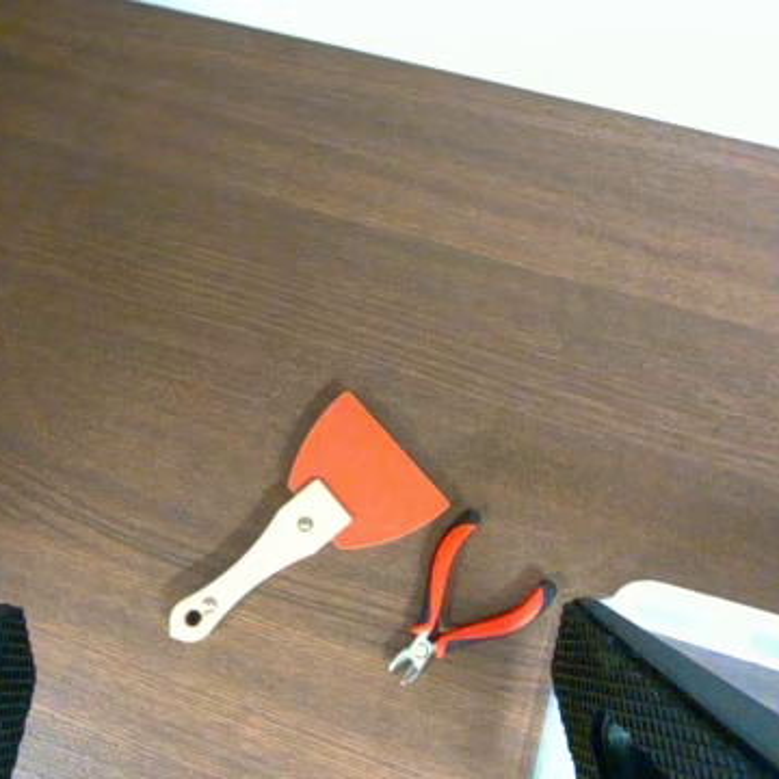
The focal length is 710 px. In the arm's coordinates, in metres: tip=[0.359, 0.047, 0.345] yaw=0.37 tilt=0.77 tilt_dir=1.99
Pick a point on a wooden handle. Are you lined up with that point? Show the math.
Wooden handle: pixel (312, 518)
Where the gripper would land if it went straight down: (326, 623)
Error right in the image ≈ -0.008 m
Error up in the image ≈ 0.063 m
Image right, in the arm's axes = (cos(yaw), sin(yaw)) = (cos(0.37), sin(0.37)) = (0.932, 0.362)
Image up, in the arm's axes = (-sin(yaw), cos(yaw)) = (-0.362, 0.932)
Move = error right × image right + error up × image up = -0.008 × (0.932, 0.362) + 0.063 × (-0.362, 0.932) = (-0.030, 0.056) m
Goal = tip + move = (0.359, 0.047) + (-0.030, 0.056) = (0.329, 0.103) m
Length of the move = √((-0.030)² + 0.056²) = 0.064 m
Lined up (within 0.02 m)? 0.064 ≥ 0.02, so no
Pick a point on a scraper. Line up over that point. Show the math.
Scraper: pixel (366, 498)
Where the gripper would land if it went straight down: (326, 623)
Error right in the image ≈ 0.026 m
Error up in the image ≈ 0.076 m
Image right, in the arm's axes = (cos(yaw), sin(yaw)) = (cos(0.37), sin(0.37)) = (0.932, 0.362)
Image up, in the arm's axes = (-sin(yaw), cos(yaw)) = (-0.362, 0.932)
Move = error right × image right + error up × image up = 0.026 × (0.932, 0.362) + 0.076 × (-0.362, 0.932) = (-0.003, 0.080) m
Goal = tip + move = (0.359, 0.047) + (-0.003, 0.080) = (0.356, 0.127) m
Length of the move = √((-0.003)² + 0.080²) = 0.080 m
Already lined up (within 0.02 m)? 0.080 ≥ 0.02, so no
